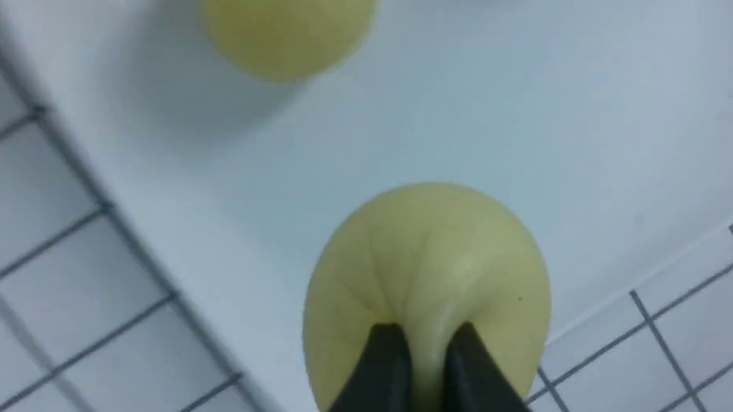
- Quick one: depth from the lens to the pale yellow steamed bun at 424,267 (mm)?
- 122 millimetres
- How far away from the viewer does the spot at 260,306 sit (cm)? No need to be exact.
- 26 centimetres
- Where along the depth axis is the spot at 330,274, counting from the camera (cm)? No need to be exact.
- 13 centimetres
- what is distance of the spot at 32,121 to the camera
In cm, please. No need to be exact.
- 25 centimetres
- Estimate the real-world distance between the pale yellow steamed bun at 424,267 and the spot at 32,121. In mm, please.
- 180 millimetres
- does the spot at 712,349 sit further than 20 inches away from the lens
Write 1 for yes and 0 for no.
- 0
